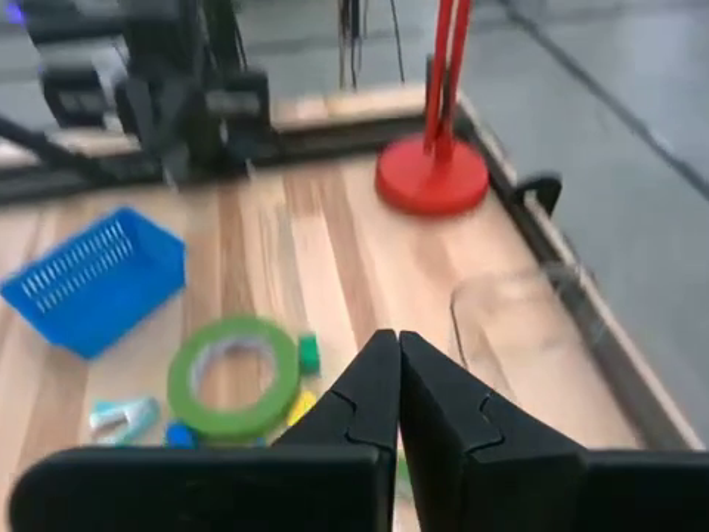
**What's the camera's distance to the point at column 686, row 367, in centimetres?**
150.0 cm

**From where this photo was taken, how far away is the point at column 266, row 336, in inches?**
18.2 in

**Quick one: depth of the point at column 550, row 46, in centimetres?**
292.1 cm

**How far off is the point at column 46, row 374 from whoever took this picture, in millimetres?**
463 mm

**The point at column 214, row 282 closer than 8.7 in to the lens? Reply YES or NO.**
NO

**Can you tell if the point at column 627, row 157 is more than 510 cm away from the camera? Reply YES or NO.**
NO

